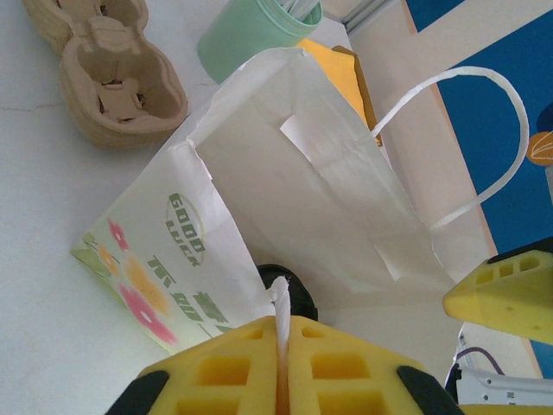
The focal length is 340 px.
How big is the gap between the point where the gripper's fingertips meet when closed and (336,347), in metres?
0.02

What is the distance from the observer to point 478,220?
0.71 meters

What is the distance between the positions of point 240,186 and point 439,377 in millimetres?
206

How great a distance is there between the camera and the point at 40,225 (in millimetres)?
315

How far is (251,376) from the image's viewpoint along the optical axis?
62 mm

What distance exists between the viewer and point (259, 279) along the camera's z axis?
0.14 metres

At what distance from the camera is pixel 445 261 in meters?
0.77

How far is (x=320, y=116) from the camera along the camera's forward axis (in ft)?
0.73

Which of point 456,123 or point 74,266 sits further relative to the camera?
point 456,123

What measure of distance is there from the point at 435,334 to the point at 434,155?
2.033ft

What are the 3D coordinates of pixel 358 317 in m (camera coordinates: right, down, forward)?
(0.073, 0.100, 0.305)

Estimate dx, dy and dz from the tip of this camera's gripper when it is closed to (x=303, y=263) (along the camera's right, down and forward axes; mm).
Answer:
(24, 19, 235)

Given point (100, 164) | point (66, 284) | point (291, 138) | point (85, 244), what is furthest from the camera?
point (100, 164)

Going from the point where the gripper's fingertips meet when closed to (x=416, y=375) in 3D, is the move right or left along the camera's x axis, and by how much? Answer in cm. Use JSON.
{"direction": "right", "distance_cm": 2.4}

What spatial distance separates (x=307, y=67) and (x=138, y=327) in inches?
11.64

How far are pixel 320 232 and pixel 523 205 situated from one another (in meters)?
0.57

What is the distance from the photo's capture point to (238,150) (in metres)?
0.28

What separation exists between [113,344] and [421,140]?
730 millimetres

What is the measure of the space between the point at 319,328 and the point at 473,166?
75.5 cm

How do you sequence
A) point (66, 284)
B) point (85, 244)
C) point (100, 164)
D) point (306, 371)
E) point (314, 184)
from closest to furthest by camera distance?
point (306, 371) < point (314, 184) < point (85, 244) < point (66, 284) < point (100, 164)

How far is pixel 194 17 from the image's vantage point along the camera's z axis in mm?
515

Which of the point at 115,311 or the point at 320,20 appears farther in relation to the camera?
the point at 320,20

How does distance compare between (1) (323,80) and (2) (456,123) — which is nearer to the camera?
(1) (323,80)

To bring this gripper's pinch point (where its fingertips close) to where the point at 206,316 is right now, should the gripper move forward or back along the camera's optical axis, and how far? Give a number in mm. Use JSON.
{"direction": "forward", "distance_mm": 97}

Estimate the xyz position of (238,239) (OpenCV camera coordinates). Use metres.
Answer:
(-0.016, 0.014, 0.142)

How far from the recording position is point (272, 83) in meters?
0.22

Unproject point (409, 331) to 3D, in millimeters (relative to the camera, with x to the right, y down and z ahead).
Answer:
(99, 93, 252)
